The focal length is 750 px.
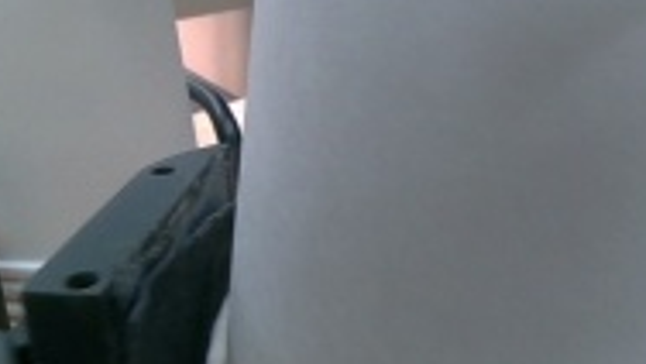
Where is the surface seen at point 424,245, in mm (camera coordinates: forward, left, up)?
(58, -8, -5)

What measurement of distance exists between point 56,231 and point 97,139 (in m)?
0.024

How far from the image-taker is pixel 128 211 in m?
0.087

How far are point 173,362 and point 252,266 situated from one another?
0.053 feet

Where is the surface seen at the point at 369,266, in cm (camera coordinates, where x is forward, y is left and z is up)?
(6.1, -0.4, -0.7)

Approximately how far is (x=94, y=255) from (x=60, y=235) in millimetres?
114

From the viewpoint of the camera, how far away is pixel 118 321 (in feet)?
0.239

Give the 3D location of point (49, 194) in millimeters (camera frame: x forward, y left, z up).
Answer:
(180, 61, -3)

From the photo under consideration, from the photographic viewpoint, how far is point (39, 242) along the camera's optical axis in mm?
184

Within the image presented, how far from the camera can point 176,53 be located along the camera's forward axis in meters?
0.198

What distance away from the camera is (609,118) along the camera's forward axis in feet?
0.165

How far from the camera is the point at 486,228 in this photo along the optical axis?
5.5 cm

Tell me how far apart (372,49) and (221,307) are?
0.046m

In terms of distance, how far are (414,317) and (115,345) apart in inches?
1.17

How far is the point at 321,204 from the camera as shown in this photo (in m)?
0.063

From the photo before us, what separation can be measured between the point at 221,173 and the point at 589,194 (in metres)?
0.056

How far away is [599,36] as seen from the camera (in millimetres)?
49

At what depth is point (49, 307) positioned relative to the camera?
72 millimetres
